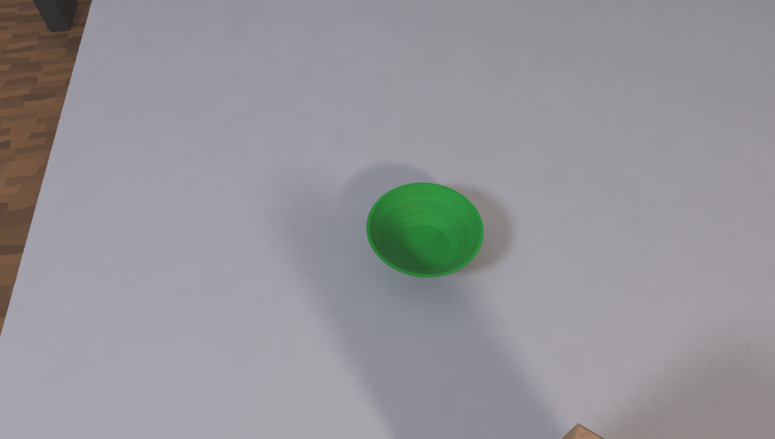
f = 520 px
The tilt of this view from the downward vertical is 37°.
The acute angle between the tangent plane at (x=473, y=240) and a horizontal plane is 58°.
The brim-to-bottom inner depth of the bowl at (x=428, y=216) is 2.6 cm.
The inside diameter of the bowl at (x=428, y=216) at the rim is 7.9 cm.
